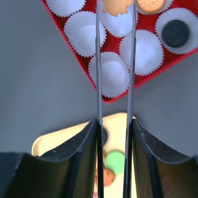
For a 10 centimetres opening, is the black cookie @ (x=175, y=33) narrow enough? Yep
